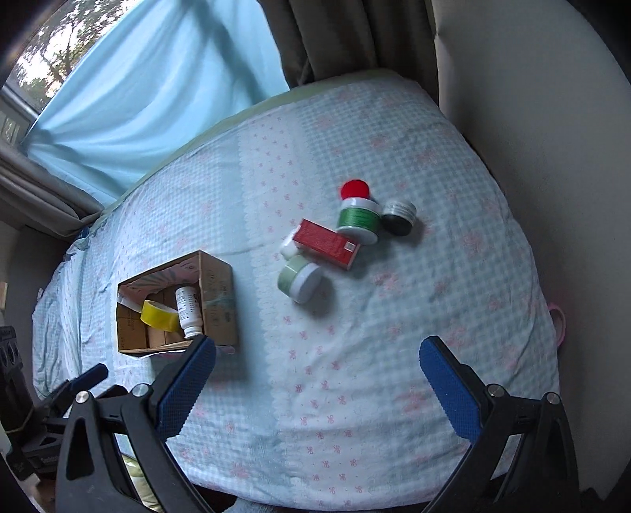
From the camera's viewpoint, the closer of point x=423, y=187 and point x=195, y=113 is point x=423, y=187.
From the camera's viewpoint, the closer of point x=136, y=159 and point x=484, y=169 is point x=484, y=169.
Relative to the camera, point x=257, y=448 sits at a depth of 35.2 cm.
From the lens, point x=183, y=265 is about 42.2 cm away.
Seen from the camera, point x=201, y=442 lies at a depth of 38.4 cm.
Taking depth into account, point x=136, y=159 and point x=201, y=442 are 121.2 cm apart.
